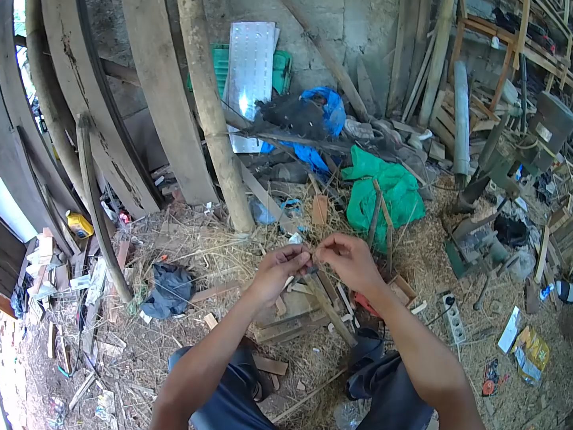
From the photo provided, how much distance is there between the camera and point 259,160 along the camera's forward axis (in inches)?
46.19

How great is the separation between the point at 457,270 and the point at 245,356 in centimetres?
85.0

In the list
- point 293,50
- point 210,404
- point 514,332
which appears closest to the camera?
point 210,404

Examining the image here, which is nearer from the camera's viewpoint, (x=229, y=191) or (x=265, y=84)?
(x=229, y=191)

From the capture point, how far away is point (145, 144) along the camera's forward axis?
1.088m

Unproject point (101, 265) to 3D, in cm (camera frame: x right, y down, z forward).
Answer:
(-89.9, 24.2, 91.7)

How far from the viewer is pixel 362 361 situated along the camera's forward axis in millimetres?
623

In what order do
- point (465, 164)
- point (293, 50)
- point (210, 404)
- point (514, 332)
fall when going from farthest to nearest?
point (293, 50)
point (465, 164)
point (514, 332)
point (210, 404)

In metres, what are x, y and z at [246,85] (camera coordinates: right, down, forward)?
(-0.197, -0.617, 1.050)

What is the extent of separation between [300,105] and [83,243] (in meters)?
1.346

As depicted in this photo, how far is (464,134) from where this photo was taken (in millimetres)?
954

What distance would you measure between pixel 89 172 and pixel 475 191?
4.909 feet

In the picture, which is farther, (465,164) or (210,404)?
(465,164)

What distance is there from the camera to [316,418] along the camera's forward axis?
0.593 m

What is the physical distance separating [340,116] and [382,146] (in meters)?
0.281

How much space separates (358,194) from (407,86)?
948 millimetres

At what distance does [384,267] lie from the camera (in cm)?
82.9

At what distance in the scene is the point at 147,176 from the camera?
3.526ft

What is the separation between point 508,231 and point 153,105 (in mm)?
1615

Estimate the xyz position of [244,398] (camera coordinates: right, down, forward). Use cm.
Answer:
(-8.5, 34.9, 36.6)

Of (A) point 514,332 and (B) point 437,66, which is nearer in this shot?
(A) point 514,332

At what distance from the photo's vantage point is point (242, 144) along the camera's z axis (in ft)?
3.848

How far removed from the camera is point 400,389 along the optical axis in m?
0.311
